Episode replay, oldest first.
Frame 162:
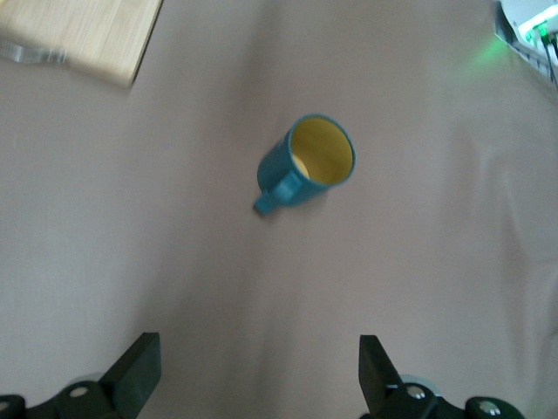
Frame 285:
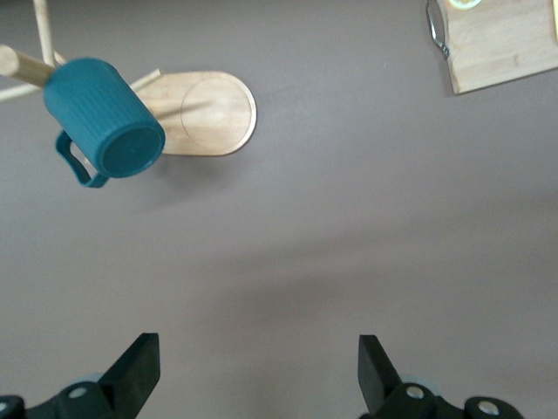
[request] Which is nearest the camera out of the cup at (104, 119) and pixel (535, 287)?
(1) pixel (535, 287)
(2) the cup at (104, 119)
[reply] (2) the cup at (104, 119)
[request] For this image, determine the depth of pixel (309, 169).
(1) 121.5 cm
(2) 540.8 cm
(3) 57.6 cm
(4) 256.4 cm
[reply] (3) 57.6 cm
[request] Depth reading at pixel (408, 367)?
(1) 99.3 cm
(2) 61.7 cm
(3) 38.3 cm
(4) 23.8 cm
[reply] (2) 61.7 cm
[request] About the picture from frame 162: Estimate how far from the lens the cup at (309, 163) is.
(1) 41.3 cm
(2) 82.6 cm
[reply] (1) 41.3 cm
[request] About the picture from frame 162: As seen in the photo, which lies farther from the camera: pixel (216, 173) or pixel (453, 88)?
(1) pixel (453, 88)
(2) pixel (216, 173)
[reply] (1) pixel (453, 88)
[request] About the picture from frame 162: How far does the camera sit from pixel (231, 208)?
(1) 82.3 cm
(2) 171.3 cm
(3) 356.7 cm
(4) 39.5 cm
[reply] (4) 39.5 cm
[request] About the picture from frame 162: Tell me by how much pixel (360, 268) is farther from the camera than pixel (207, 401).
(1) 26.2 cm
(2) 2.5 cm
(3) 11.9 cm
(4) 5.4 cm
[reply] (3) 11.9 cm
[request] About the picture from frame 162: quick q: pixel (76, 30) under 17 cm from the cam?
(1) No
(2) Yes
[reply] (1) No
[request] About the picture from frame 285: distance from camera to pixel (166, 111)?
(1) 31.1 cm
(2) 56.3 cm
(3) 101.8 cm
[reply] (2) 56.3 cm
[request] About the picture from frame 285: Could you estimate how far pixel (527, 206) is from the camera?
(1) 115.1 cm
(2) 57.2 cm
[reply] (2) 57.2 cm
